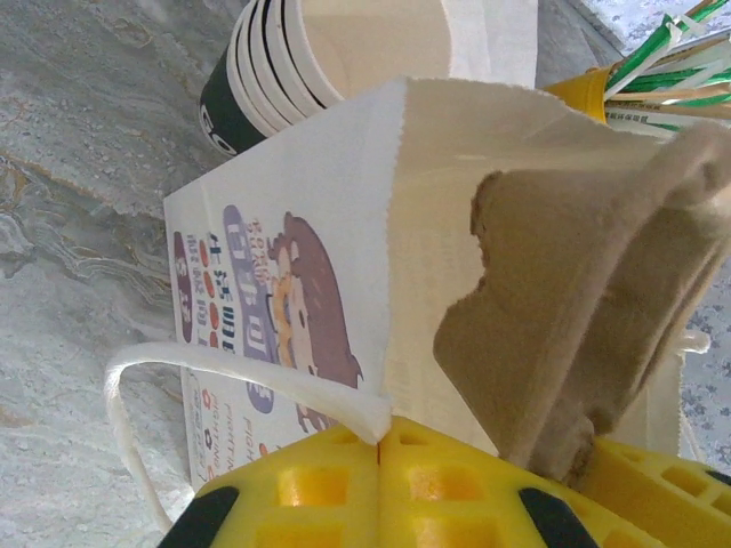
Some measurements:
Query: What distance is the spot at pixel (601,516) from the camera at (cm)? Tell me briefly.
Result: 10.7 cm, roughly.
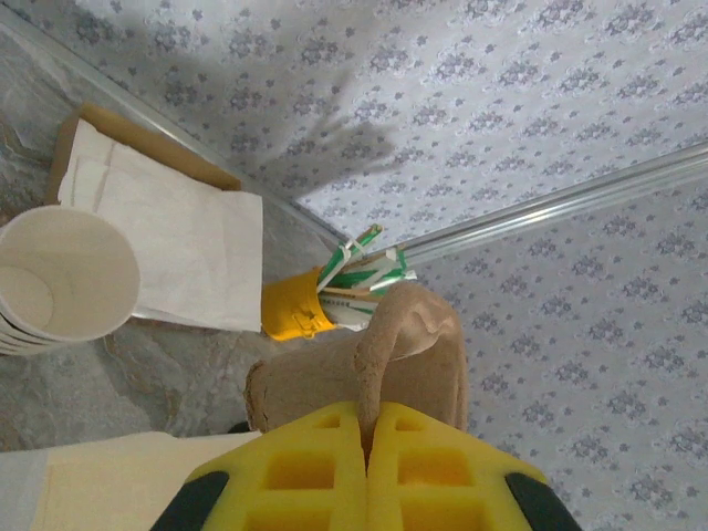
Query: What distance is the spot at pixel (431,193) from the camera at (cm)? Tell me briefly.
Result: 79.9 cm, roughly.
